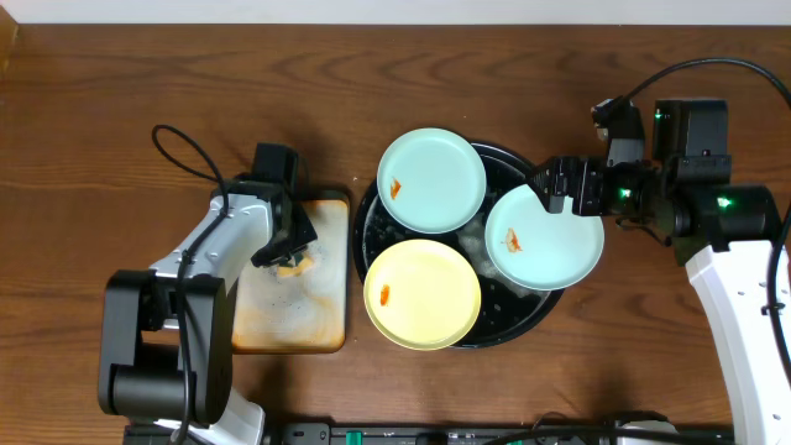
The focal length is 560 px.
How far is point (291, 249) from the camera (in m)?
0.83
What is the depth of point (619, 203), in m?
0.61
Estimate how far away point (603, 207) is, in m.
0.64
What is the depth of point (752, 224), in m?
0.47
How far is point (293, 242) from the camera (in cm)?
82.3
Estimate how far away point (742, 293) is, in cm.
44.4
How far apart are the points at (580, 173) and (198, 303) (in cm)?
41.9
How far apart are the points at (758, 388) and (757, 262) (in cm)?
10.0
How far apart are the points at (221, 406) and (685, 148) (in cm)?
47.8
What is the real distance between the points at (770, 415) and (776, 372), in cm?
3.2
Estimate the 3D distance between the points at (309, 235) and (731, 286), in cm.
55.0
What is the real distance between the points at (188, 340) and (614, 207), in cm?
45.2
